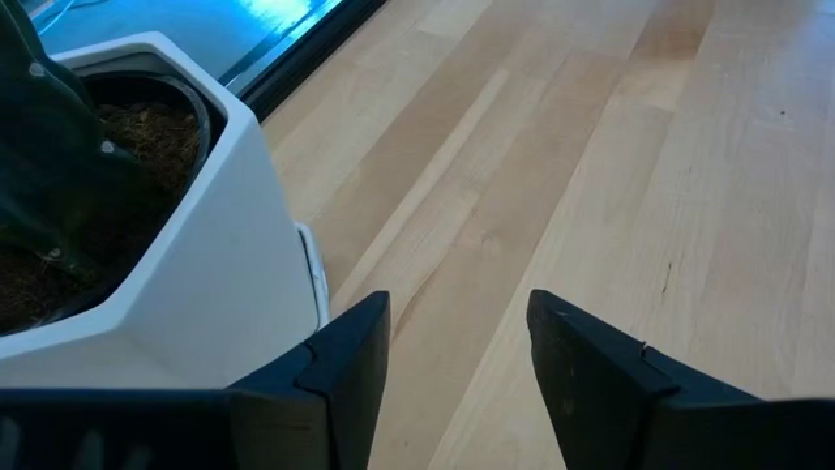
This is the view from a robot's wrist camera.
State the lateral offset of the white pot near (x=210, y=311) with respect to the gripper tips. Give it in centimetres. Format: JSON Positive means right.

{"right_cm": -8.0}

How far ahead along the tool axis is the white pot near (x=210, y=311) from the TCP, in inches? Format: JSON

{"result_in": 1.0}

